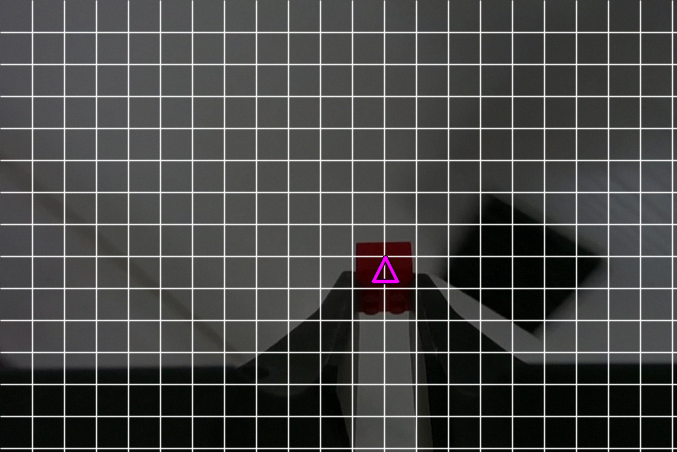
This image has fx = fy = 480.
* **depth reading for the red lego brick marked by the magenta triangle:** 13 cm
